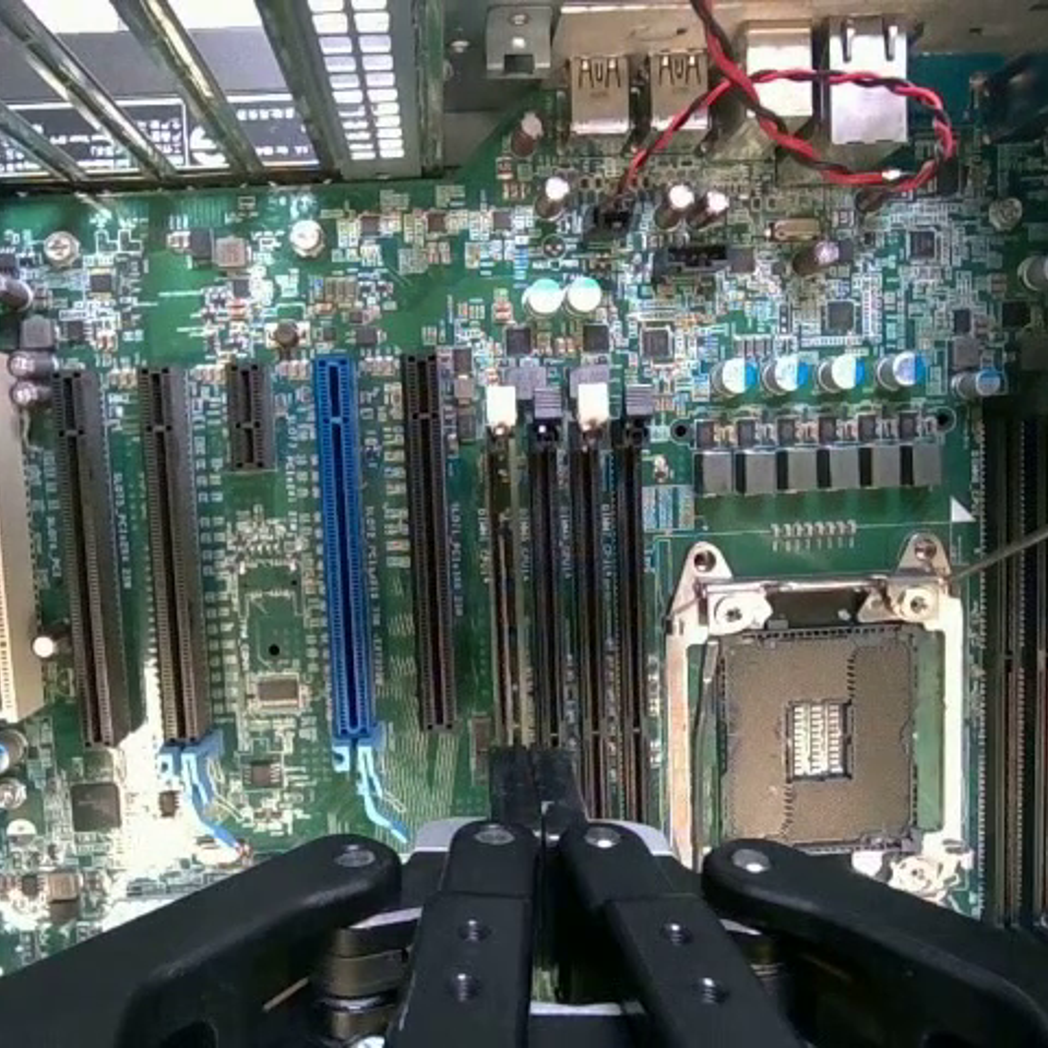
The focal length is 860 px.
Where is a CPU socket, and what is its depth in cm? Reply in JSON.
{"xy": [817, 732], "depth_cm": 21.7}
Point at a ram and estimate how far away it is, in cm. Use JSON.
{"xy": [546, 634], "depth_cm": 21.3}
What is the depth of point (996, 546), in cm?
21.6
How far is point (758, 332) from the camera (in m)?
0.211
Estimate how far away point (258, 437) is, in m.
0.202
